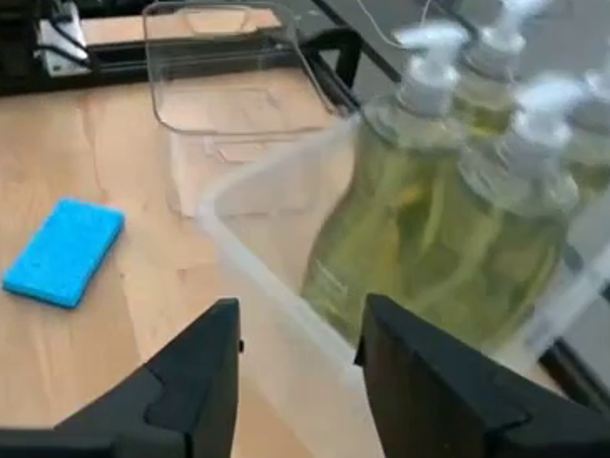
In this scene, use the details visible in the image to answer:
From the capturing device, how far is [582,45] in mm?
3182

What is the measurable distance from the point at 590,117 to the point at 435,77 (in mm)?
92

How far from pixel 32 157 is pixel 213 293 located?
258 millimetres

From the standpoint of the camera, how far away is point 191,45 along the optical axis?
2.346 feet

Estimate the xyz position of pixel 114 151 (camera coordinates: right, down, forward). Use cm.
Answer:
(-20.7, -8.4, 56.2)

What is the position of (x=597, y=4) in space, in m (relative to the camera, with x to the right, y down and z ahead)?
(1.885, -1.465, 3.722)

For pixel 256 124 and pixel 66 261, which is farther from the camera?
pixel 256 124

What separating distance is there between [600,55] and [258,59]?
2994mm

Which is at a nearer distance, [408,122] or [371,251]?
[408,122]

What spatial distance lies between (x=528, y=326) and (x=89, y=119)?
508 mm

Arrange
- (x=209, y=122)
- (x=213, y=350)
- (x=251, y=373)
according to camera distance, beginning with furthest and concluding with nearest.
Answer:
(x=209, y=122) → (x=251, y=373) → (x=213, y=350)

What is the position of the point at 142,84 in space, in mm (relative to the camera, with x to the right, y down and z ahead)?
(-208, -185, 668)

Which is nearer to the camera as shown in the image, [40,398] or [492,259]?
[492,259]

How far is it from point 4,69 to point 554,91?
0.580m

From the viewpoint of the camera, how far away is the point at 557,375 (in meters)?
0.437

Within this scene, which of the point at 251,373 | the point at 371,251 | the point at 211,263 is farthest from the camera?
the point at 211,263

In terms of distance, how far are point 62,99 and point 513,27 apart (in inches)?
19.89

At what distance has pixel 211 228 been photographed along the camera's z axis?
0.298 m

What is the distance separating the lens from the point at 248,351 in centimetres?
37.8

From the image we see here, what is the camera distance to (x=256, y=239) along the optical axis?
0.359 metres

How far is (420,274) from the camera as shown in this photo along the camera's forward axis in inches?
12.91

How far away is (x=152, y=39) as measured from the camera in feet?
2.330

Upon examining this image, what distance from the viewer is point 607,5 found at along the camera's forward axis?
3.716 metres
